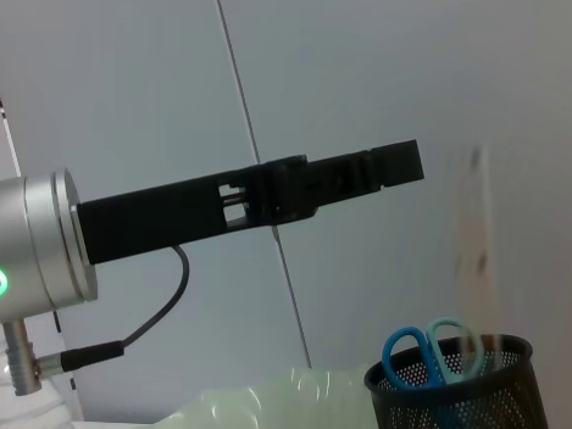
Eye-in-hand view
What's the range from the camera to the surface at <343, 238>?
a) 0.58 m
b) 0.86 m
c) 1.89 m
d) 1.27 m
a
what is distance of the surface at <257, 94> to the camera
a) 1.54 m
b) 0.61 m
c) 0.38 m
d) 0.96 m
b
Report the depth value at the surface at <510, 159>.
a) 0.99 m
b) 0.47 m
b
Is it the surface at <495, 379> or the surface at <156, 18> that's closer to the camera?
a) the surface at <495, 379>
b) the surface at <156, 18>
a
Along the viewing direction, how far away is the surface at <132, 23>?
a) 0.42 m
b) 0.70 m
b
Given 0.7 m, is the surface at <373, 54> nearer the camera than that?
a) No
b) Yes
b
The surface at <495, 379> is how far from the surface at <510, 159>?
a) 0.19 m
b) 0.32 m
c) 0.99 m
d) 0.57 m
a
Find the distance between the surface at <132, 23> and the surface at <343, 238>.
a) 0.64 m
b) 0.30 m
b
